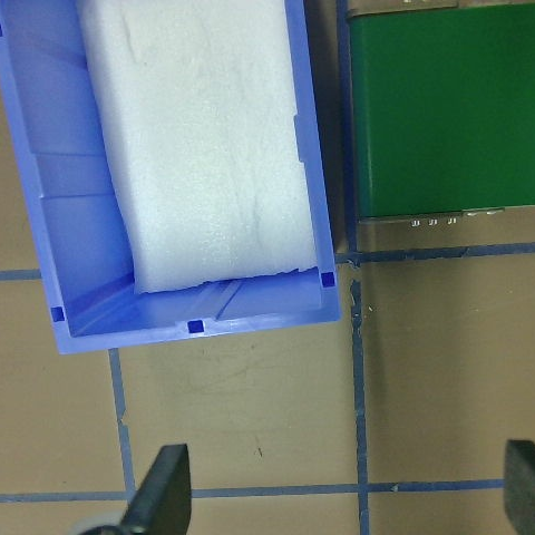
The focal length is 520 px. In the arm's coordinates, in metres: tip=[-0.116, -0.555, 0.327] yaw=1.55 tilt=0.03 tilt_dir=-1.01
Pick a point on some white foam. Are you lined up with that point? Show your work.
White foam: at (192, 75)
Spot straight below the gripper: (330, 316)
Gap right in the image ≈ -0.111 m
Gap up in the image ≈ 0.185 m
Image right, in the arm's axes = (cos(yaw), sin(yaw)) = (cos(1.55), sin(1.55)) = (0.021, 1.000)
Image up, in the arm's axes = (-sin(yaw), cos(yaw)) = (-1.000, 0.021)
Move = gap right · image right + gap up · image up = -0.111 · (0.021, 1.000) + 0.185 · (-1.000, 0.021) = (-0.187, -0.107) m
Goal = tip + move = (-0.116, -0.555) + (-0.187, -0.107) = (-0.303, -0.662) m
Length of the move = √((-0.187)² + (-0.107)²) = 0.215 m
Lined up (within 0.02 m)? 0.215 ≥ 0.02, so no
